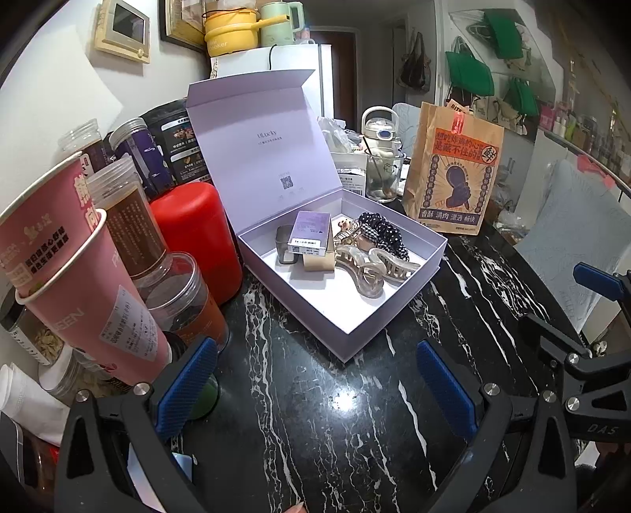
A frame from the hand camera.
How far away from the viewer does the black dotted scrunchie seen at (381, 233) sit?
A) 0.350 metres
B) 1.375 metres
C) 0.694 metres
A
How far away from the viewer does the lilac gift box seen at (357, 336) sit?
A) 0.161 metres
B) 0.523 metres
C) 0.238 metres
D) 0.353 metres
C
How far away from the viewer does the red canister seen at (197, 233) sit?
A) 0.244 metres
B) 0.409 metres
A
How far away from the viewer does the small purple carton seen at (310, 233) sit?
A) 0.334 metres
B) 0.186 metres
A
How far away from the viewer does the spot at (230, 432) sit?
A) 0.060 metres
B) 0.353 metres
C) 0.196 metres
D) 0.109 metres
C
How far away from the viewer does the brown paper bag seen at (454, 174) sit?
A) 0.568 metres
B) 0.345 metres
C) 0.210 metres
B
